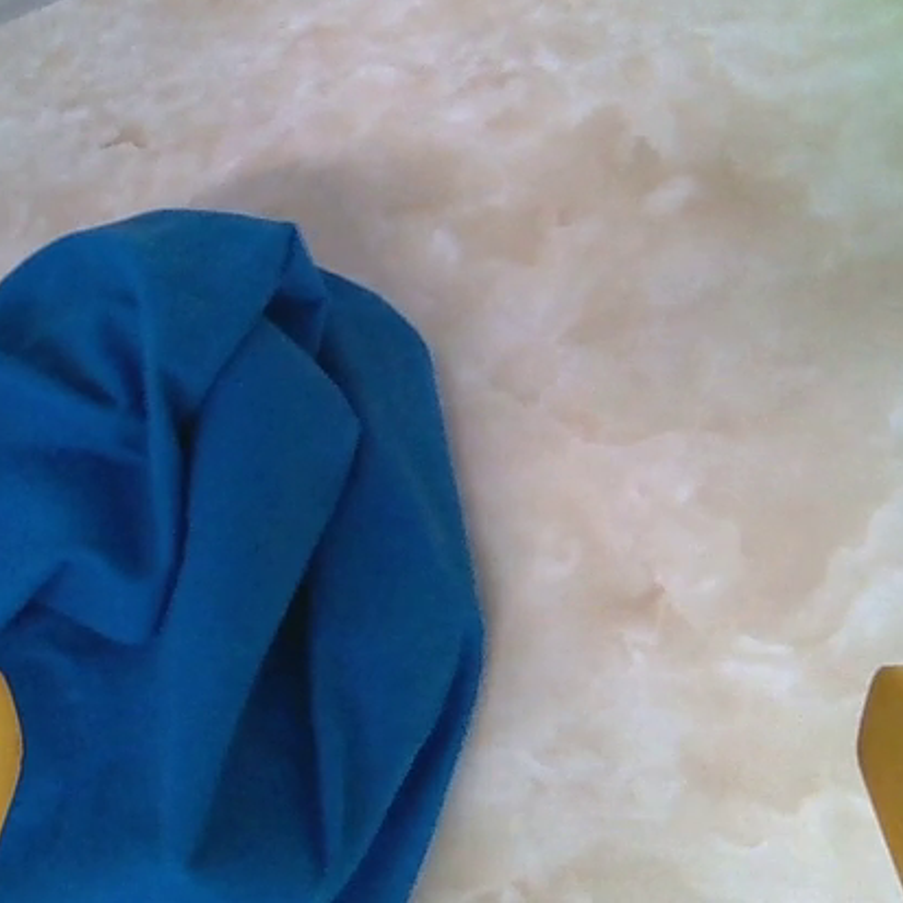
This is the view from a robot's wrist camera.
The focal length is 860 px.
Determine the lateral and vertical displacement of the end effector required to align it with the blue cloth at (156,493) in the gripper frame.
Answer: You'd move 7.0 cm to the left and 4.4 cm down.
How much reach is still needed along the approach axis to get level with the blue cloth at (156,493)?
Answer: Approximately 11.3 cm.
